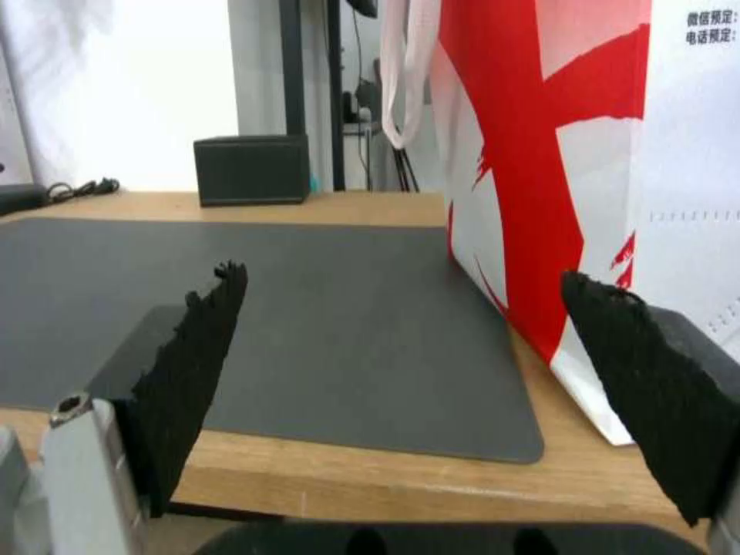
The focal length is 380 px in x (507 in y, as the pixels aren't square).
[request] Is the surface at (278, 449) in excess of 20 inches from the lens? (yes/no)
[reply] No.
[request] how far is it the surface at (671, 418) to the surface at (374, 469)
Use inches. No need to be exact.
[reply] ~6 inches.
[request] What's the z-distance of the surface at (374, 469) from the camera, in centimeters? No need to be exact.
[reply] ~20 centimeters.
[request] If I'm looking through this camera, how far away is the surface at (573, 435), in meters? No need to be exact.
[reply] ~0.21 meters.
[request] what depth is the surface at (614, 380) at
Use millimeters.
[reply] ~101 millimeters.
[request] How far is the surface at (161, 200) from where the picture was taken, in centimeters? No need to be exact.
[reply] ~80 centimeters.
